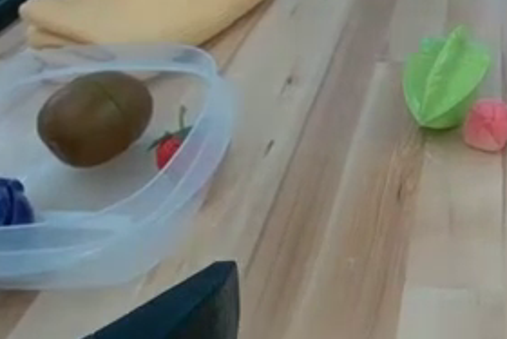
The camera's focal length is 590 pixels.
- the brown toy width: 6.4 cm.
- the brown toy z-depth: 32.1 cm.
